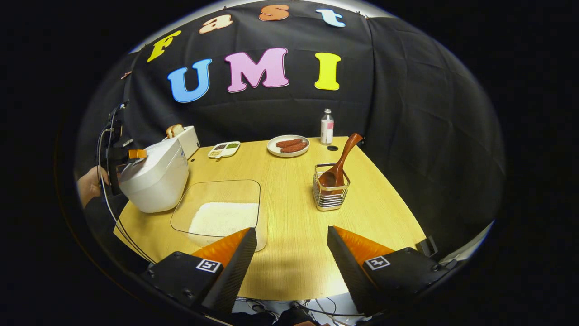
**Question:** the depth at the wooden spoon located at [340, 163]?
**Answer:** ~342 mm.

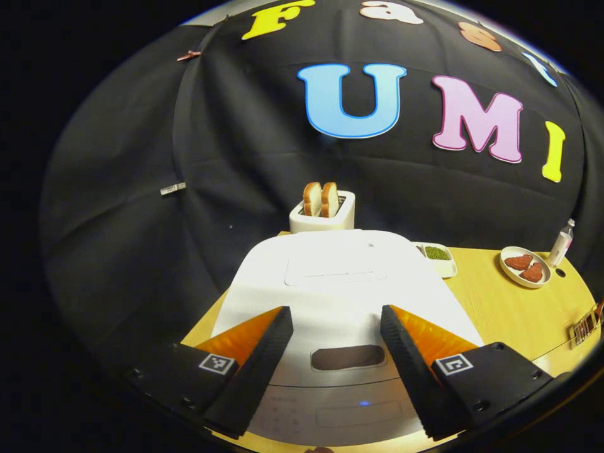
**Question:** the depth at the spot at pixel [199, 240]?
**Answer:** ~778 mm.

